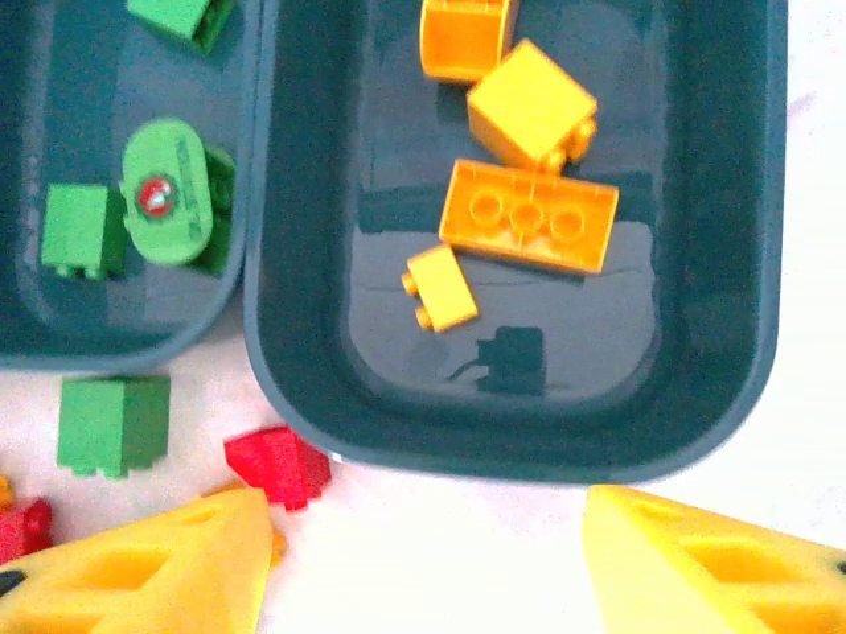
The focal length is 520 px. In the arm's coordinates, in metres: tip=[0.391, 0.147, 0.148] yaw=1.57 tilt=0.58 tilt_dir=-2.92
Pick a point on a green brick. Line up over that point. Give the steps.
Green brick: pixel (194, 29)
Spot straight below the gripper: (457, 455)
Gap right in the image ≈ -0.126 m
Gap up in the image ≈ 0.191 m
Image right, in the arm's axes = (cos(yaw), sin(yaw)) = (cos(1.57), sin(1.57)) = (0.001, 1.000)
Image up, in the arm's axes = (-sin(yaw), cos(yaw)) = (-1.000, 0.001)
Move = gap right · image right + gap up · image up = -0.126 · (0.001, 1.000) + 0.191 · (-1.000, 0.001) = (-0.191, -0.126) m
Goal = tip + move = (0.391, 0.147) + (-0.191, -0.126) = (0.200, 0.021) m
Distance to move = √((-0.191)² + (-0.126)²) = 0.229 m
Lined up before the move (within 0.02 m)? 0.229 ≥ 0.02, so no
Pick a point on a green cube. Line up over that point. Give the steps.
Green cube: pixel (113, 419)
Spot straight below the gripper: (457, 455)
Gap right in the image ≈ -0.150 m
Gap up in the image ≈ 0.008 m
Image right, in the arm's axes = (cos(yaw), sin(yaw)) = (cos(1.57), sin(1.57)) = (0.001, 1.000)
Image up, in the arm's axes = (-sin(yaw), cos(yaw)) = (-1.000, 0.001)
Move = gap right · image right + gap up · image up = -0.150 · (0.001, 1.000) + 0.008 · (-1.000, 0.001) = (-0.008, -0.150) m
Goal = tip + move = (0.391, 0.147) + (-0.008, -0.150) = (0.383, -0.003) m
Distance to move = √((-0.008)² + (-0.150)²) = 0.150 m
Lined up before the move (within 0.02 m)? 0.150 ≥ 0.02, so no
